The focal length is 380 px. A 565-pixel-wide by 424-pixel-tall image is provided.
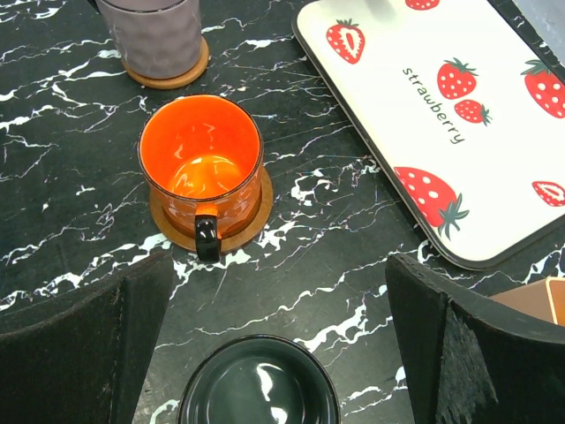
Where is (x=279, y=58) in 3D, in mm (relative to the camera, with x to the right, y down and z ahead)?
(-3, -171, 429)

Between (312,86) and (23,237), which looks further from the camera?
(312,86)

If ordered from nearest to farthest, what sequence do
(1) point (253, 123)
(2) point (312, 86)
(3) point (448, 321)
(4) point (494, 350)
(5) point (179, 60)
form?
(4) point (494, 350), (3) point (448, 321), (1) point (253, 123), (5) point (179, 60), (2) point (312, 86)

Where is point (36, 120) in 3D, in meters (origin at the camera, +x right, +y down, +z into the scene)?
(-0.236, -0.088, 0.375)

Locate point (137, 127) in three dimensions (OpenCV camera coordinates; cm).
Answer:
(-14.2, -8.3, 38.1)

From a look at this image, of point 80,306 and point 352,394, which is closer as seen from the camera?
point 80,306

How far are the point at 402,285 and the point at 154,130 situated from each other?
218 millimetres

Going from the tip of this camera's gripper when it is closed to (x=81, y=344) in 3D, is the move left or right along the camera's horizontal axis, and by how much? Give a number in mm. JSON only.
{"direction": "left", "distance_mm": 43}

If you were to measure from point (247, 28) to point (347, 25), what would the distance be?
0.387 feet

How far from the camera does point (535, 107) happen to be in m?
0.429

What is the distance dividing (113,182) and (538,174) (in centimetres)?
42.9

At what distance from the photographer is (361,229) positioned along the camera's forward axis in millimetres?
358

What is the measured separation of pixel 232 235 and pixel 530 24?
1.589 feet

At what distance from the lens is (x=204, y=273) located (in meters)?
0.331

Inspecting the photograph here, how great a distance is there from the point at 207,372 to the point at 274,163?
19.6 cm

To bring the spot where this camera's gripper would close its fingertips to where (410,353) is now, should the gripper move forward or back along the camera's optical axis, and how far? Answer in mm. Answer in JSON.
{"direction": "back", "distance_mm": 32}

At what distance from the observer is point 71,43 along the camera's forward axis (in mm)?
414

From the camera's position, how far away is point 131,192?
35.4 centimetres

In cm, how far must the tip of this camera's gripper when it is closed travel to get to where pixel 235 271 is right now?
19.1

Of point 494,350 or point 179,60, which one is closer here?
point 494,350

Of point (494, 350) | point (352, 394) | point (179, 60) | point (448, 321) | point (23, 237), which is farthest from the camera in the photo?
point (179, 60)

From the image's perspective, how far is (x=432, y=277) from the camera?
0.111m

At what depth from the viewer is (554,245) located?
368mm

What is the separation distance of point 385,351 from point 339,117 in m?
0.237

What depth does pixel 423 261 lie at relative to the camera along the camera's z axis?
1.150 feet

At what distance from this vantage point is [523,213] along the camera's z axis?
1.227 feet

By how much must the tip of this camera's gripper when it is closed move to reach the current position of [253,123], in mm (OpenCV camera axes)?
(-19, -84, 132)
